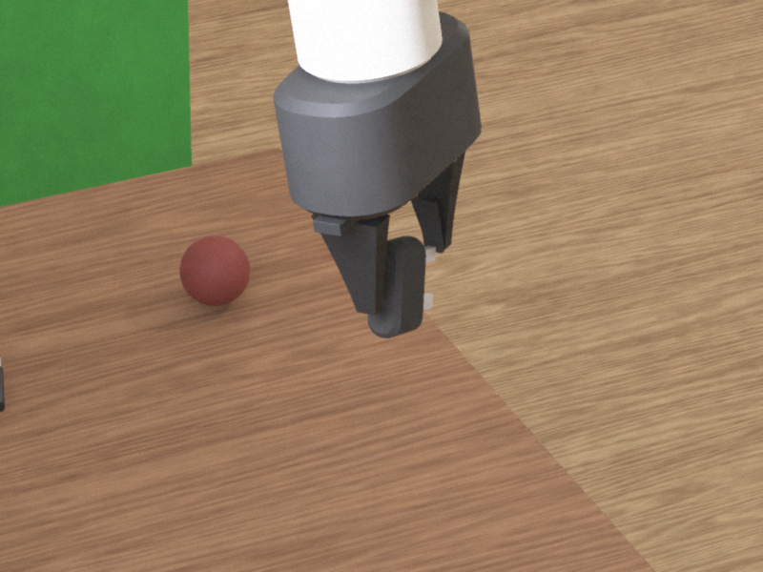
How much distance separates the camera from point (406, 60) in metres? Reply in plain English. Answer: The scene depth at point (406, 60) is 1.14 m.
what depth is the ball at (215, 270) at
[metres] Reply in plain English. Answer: From the viewpoint of this photo, the ball at (215, 270) is 1.77 m away.
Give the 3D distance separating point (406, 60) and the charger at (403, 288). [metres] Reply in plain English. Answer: In the real scene, point (406, 60) and the charger at (403, 288) are separated by 0.11 m, point to point.
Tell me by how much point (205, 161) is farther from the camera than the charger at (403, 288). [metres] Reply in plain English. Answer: Compared with the charger at (403, 288), point (205, 161) is farther from the lens by 2.67 m.
